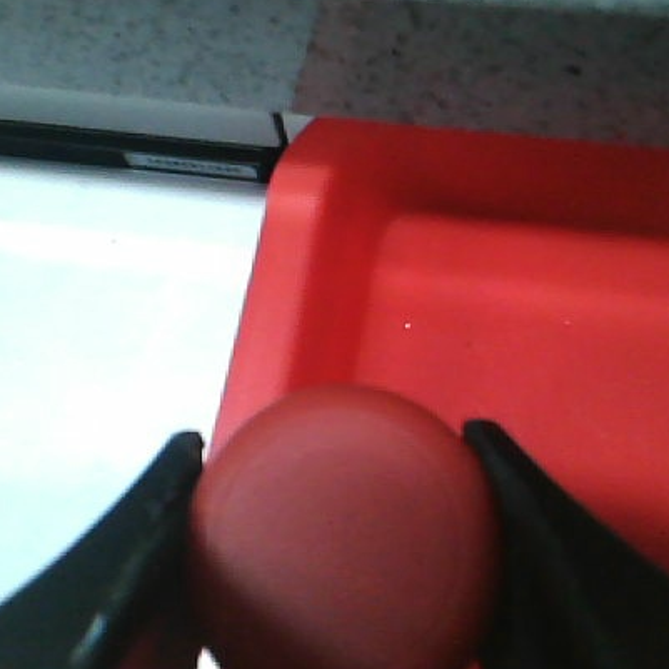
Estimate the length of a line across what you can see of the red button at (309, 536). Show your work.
Physical size ≈ 3.3 cm
Edges: (194, 536), (497, 536)
Apparent size = 497 - 194 = 303 px
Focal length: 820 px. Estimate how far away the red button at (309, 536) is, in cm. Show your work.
Depth = focal length × physical size / apparent size = 820 × 3.3 / 303 = 8.9 cm
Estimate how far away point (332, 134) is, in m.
0.19
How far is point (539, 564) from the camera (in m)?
0.08
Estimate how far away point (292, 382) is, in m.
0.17
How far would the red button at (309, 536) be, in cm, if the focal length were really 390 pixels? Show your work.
Depth = focal length × physical size / apparent size = 390 × 3.3 / 303 = 4.2 cm
